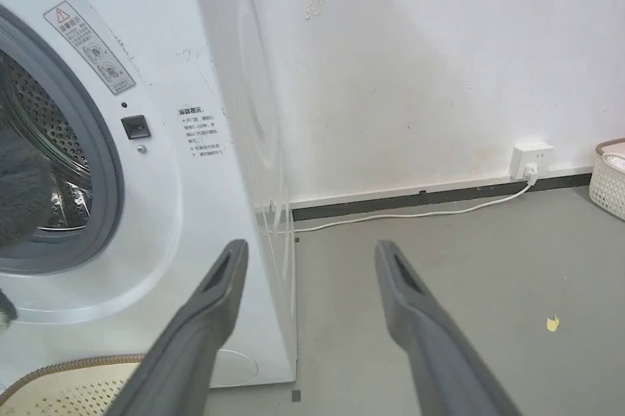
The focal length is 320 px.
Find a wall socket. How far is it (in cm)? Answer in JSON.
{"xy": [534, 153], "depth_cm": 85.6}
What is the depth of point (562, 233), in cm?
79.2
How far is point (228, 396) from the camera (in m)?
0.575
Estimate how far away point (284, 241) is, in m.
0.609
